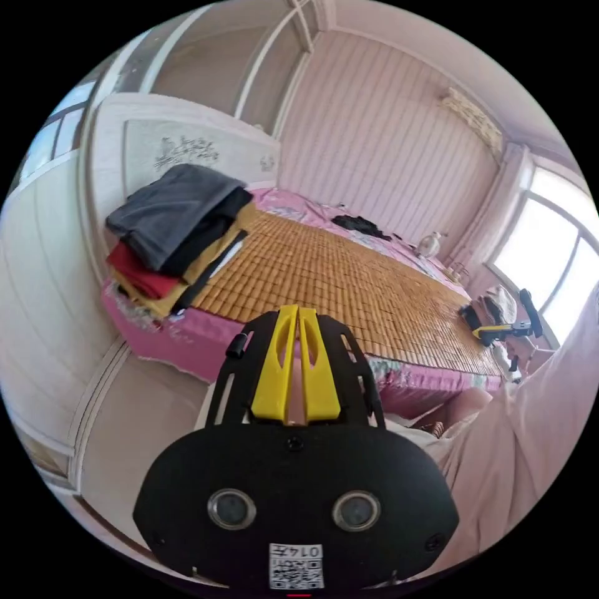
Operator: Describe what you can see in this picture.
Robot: A fisheye view shows a black gripper with yellow fingers in front of a bed with pink bedding, a brown slatted mat and a pile of folded clothes, with a bright window on the right.
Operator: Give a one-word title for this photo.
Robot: Bedroom
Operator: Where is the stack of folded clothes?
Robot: on the bed, near the headboard
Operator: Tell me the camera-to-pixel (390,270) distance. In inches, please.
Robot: 38.9
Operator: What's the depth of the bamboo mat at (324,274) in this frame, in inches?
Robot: 27.2
